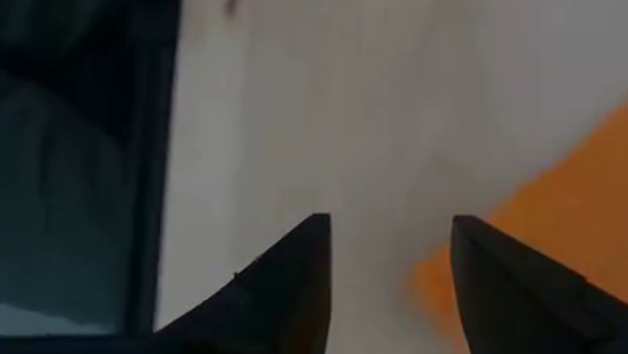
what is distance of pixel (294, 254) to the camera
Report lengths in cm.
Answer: approximately 8.4 cm
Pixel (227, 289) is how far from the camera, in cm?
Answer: approximately 7.2 cm
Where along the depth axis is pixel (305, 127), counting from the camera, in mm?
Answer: approximately 173 mm
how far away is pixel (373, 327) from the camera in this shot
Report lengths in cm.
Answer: approximately 15.8 cm
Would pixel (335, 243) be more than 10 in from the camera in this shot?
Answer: no
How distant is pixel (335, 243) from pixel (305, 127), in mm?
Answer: approximately 40 mm
